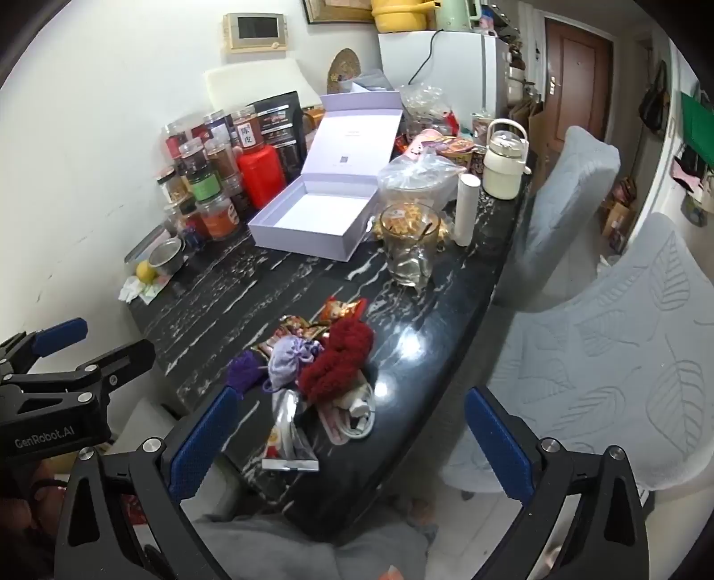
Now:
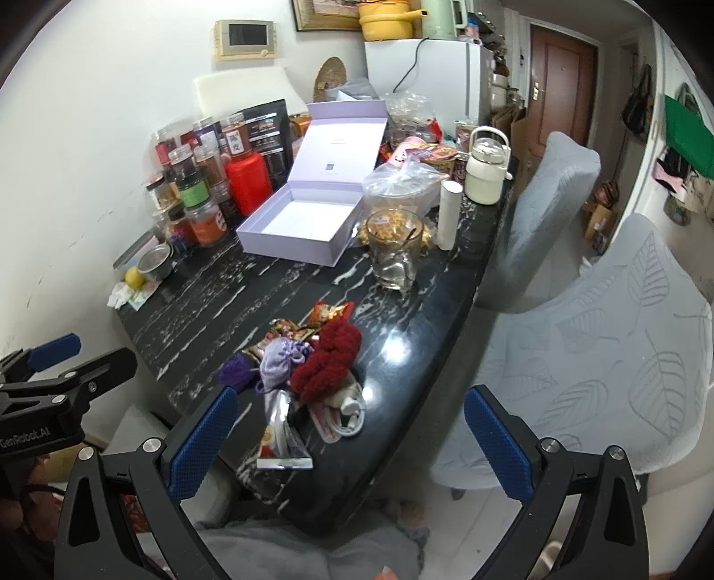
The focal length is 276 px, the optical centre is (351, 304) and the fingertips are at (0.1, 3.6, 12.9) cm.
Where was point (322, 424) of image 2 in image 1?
[330, 425]
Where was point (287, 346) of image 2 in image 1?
[295, 345]
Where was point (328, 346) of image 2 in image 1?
[338, 346]
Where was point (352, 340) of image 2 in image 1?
[363, 340]
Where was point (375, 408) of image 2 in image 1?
[386, 410]
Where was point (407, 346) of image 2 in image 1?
[421, 345]
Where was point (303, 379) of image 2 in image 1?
[311, 380]
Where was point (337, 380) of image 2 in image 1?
[346, 381]
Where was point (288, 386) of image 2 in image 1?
[296, 385]
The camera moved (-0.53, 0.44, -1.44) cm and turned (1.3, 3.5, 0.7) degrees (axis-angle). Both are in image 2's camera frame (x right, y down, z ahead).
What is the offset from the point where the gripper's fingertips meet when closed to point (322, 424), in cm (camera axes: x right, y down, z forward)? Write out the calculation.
Match in image 1: (330, 425)
Lens distortion: small
Without the rotation = (330, 425) rotated by (-1.3, -3.5, -0.7) degrees = (314, 434)
Disparity in y = 434 - 424 = 10 px
Pixels from centre = 434 - 304 = 130 px
Depth = (focal length × move down - pixels from centre × move ahead) / disparity = (276 × 0.44 - 130 × (-1.44)) / 10 = (121.44 - (-187.2)) / 10 = 308.64 / 10 = 30.9 cm
Right of the camera ≈ -3.5 cm
Down from the camera ≈ 14.3 cm
Offset = (right, down, depth) - fingertips = (-3.5, 14.3, 30.9) - (0.1, 3.6, 12.9) = (-3.6, 10.7, 18.0) cm
If I closed now, would that point be between the fingertips? no
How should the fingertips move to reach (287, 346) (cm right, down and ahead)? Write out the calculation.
Match in image 1: (295, 345)
Lens distortion: small
Without the rotation = (295, 345) rotated by (-1.3, -3.5, -0.7) degrees = (278, 353)
Disparity in x = 278 - 287 = -9 px, too small to triangulate
Estimated depth ≈ 31.7 cm
Right of the camera ≈ -7.6 cm
Down from the camera ≈ 5.0 cm
Offset = (right, down, depth) - fingertips = (-7.6, 5.0, 31.7) - (0.1, 3.6, 12.9) = (-7.7, 1.4, 18.8) cm
If I closed now, would that point be between the fingertips? no
